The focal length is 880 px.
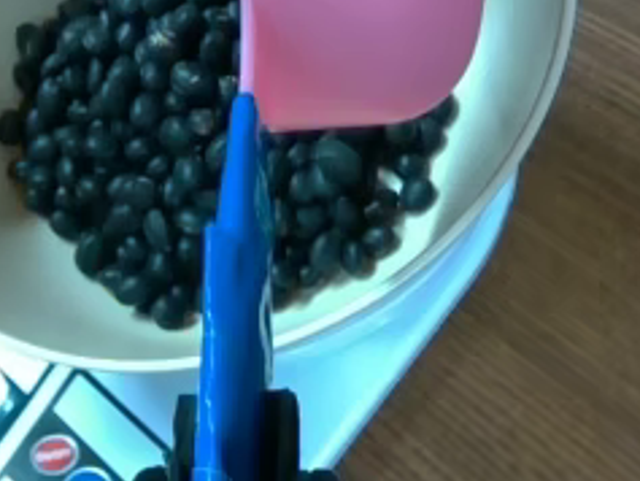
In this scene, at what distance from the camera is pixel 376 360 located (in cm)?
23.6

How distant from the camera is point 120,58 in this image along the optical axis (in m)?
0.23

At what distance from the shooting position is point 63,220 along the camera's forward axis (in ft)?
0.76

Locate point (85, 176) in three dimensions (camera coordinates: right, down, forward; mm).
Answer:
(-63, -17, 228)

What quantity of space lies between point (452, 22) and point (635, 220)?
0.15m

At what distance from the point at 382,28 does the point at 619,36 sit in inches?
6.82

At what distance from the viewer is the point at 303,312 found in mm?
220

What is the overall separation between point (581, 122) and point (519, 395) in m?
0.08

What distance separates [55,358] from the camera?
16.6cm

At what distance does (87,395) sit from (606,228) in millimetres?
155

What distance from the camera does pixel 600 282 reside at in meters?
0.25

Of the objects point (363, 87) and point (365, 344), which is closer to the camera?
point (363, 87)

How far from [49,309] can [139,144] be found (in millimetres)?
49

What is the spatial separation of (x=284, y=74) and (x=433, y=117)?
4.22 inches

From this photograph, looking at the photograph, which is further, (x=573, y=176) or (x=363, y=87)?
(x=573, y=176)

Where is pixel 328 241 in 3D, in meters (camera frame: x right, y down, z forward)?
(0.001, 0.000, 0.218)

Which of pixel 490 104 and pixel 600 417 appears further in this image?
pixel 600 417

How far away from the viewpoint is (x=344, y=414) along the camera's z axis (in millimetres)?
234

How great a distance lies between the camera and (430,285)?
23.7 cm

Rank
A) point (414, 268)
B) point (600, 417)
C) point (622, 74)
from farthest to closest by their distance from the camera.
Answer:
point (622, 74) > point (600, 417) > point (414, 268)

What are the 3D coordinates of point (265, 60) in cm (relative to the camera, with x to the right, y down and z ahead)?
(-0.8, -2.6, 12.5)

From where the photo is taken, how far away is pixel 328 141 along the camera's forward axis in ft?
0.72

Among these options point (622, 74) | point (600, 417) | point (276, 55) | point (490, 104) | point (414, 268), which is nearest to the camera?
point (276, 55)
